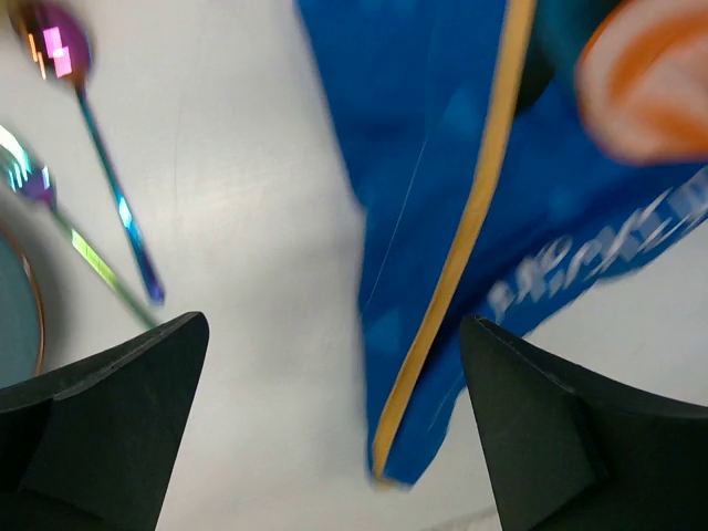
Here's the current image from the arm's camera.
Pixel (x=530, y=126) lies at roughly 29.3 cm from the camera.
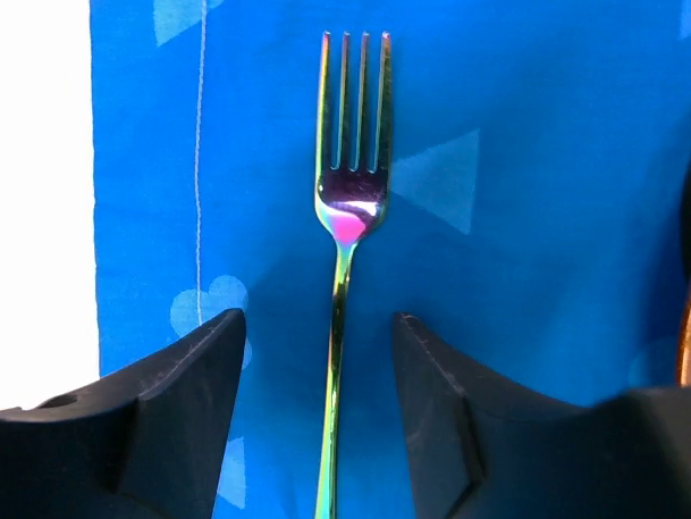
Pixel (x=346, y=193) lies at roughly 13.9 cm from the camera.
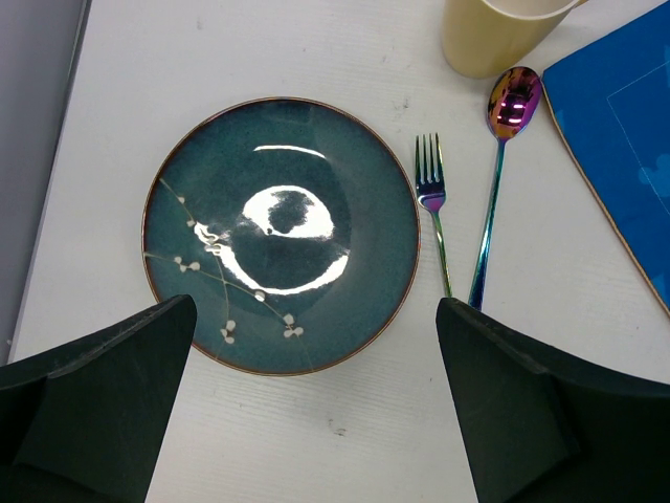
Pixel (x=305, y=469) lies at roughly 33.0 cm from the camera.
